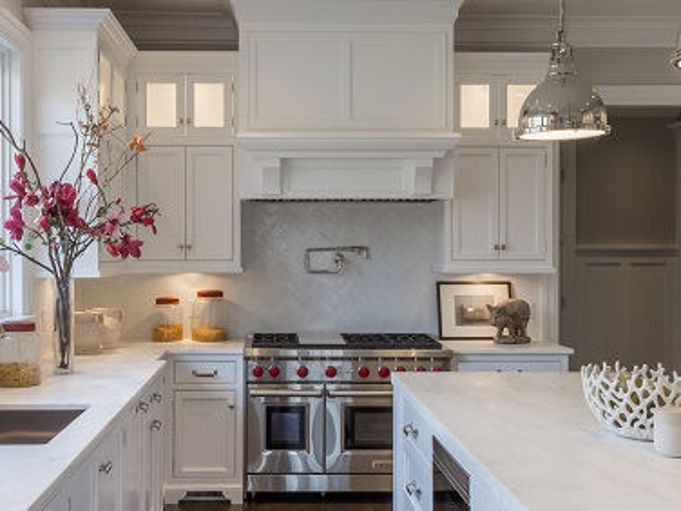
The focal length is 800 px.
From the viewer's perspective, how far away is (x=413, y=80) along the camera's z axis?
4493 millimetres

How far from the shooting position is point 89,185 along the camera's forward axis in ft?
12.7

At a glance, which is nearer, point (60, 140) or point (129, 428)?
point (129, 428)

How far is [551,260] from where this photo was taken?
15.7 feet

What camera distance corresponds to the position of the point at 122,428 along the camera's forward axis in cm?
278

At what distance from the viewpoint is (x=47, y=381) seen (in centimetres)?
317

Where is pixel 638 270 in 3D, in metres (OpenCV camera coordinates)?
(2.60, 0.13, 7.17)

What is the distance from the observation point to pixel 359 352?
442 cm

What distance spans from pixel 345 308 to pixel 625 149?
3517 mm

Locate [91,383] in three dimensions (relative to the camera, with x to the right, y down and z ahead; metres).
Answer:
(-0.99, 0.51, 3.14)

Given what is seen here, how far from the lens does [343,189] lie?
15.1 ft

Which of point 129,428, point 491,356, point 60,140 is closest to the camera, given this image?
point 129,428

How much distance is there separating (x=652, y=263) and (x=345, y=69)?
3984 mm

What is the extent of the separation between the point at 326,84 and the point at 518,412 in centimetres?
251

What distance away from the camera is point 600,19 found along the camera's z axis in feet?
16.3

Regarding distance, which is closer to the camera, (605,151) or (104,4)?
(104,4)

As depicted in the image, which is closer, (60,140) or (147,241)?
(60,140)

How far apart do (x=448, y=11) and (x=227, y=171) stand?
1526 mm

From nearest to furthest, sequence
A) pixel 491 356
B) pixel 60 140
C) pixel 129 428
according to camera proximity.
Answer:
pixel 129 428
pixel 60 140
pixel 491 356

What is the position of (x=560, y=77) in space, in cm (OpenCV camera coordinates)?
(77, -63, 286)

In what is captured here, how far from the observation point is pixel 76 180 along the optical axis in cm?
365

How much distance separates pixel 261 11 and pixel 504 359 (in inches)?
92.3

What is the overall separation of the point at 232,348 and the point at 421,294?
130cm
